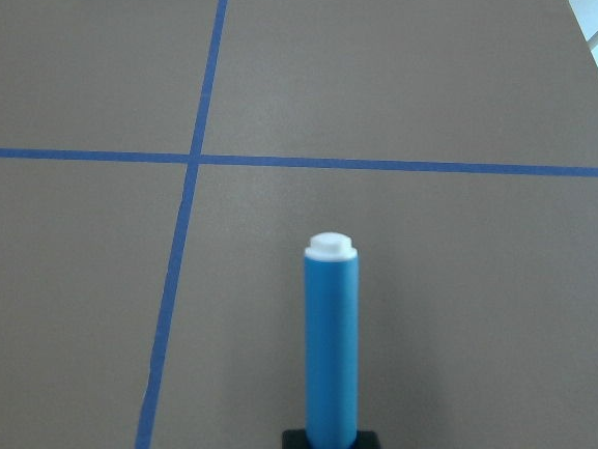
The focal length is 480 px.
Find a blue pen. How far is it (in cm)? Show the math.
Position in the image: (331, 257)
Edge pixels: (306, 340), (357, 340)
Size in pixels = 357 − 306 = 51 px
True size ≈ 1.8 cm
Distance from the camera = focal length × true size ÷ size in pixels = 480 × 1.8 ÷ 51 = 16.9 cm
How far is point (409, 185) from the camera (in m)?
0.418
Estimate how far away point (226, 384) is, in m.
0.330
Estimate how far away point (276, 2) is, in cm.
54.7
